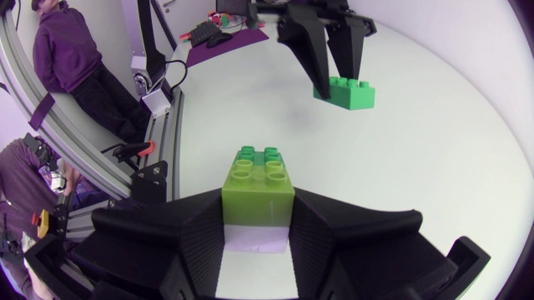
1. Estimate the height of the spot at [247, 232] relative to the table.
6.5 inches
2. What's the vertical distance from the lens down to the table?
10.0 inches
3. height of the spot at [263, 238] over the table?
6.3 inches
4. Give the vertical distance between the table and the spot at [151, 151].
1.6 inches
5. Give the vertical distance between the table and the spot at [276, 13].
8.4 inches
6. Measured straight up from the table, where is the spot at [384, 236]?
8.0 inches
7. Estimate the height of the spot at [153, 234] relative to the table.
8.6 inches
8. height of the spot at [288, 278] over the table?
0.0 inches
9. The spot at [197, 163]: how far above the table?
0.0 inches
